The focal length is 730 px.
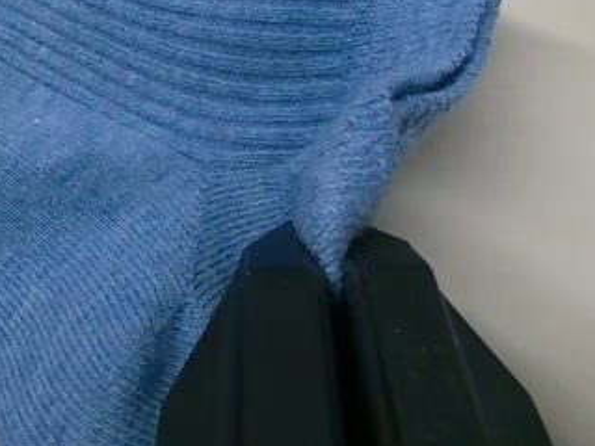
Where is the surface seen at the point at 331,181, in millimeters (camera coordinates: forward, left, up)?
(92, -4, 5)

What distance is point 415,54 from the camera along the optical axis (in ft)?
0.347

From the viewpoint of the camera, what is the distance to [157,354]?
89 millimetres

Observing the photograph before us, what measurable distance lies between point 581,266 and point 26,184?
0.082 m

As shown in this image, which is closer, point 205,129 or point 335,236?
point 335,236

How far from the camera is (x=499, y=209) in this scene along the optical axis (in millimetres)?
110

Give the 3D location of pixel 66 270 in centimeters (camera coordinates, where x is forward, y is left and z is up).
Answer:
(9.9, 3.1, -0.7)

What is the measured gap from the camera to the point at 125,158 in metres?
0.109

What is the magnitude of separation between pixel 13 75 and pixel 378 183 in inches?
2.64

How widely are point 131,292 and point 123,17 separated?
0.052 metres

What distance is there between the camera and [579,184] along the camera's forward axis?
114mm

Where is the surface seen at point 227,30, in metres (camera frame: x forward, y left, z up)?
(0.115, 0.011, 0.031)

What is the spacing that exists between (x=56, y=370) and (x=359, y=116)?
51 mm

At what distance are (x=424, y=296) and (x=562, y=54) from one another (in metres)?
0.068

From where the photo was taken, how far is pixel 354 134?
96 millimetres

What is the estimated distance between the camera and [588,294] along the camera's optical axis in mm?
108

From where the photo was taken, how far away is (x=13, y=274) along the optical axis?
0.100 m

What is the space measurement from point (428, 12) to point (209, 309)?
5.4 cm

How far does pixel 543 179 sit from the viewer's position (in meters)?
0.113
